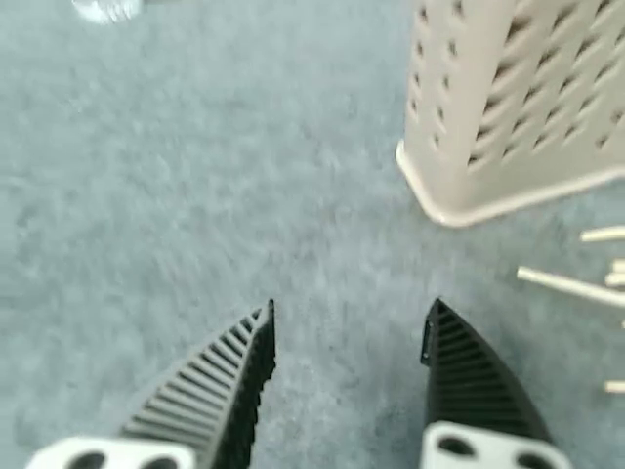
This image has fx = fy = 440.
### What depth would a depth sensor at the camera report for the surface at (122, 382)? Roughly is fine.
Seen from the camera, the surface at (122, 382) lies at a depth of 19 centimeters.

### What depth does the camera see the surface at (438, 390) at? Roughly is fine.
By my estimate, the surface at (438, 390) is 9 centimeters from the camera.

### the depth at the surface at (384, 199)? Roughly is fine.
The z-distance from the camera to the surface at (384, 199) is 22 centimeters.

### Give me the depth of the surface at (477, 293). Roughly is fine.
By my estimate, the surface at (477, 293) is 20 centimeters from the camera.

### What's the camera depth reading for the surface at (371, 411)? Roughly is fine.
The surface at (371, 411) appears at a camera distance of 18 centimeters.

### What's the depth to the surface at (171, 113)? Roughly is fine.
The surface at (171, 113) is at a depth of 27 centimeters.

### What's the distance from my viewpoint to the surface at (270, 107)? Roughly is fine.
Seen from the camera, the surface at (270, 107) lies at a depth of 26 centimeters.

